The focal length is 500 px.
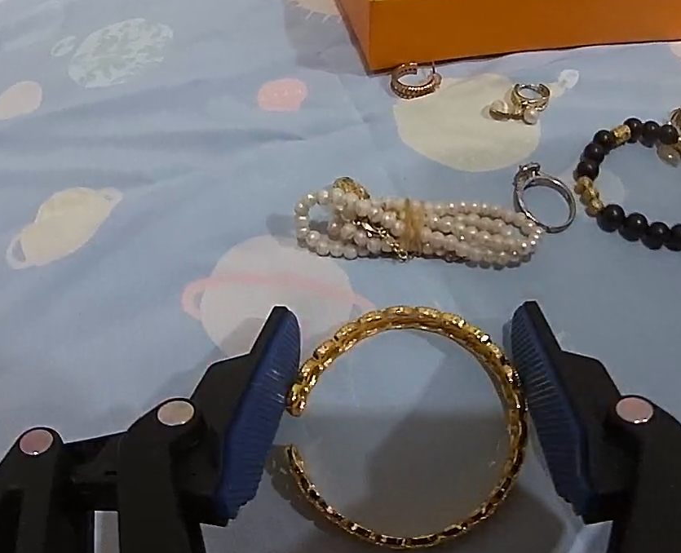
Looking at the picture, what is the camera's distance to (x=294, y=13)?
0.671 ft

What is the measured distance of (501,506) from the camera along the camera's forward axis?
0.106 metres

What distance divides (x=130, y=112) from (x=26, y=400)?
11.3 centimetres

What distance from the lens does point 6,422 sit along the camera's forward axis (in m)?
0.118

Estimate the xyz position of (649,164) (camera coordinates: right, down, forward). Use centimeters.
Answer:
(11.1, -3.7, 15.3)

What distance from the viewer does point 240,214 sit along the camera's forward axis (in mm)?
151

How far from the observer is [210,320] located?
13.3cm

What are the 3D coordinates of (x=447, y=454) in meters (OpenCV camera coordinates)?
(0.024, 0.044, 0.114)

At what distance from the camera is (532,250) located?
5.24 inches

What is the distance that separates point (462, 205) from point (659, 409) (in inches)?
3.36

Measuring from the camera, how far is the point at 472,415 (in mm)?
118

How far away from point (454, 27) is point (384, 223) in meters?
0.092

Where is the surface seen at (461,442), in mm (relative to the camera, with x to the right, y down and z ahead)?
(28, 41, 115)

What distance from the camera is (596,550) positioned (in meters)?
0.098

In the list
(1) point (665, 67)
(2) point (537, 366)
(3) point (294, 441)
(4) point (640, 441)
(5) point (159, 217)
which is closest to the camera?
(4) point (640, 441)

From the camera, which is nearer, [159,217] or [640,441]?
[640,441]

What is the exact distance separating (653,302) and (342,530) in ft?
0.349

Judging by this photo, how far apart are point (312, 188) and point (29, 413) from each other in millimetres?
111

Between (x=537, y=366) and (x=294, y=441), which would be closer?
(x=537, y=366)

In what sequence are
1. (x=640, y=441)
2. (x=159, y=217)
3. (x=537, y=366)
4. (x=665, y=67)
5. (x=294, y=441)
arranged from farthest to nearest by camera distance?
(x=665, y=67) > (x=159, y=217) > (x=294, y=441) > (x=537, y=366) > (x=640, y=441)

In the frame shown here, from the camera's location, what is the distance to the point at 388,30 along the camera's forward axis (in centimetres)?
16.5

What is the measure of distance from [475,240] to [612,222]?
0.049 metres
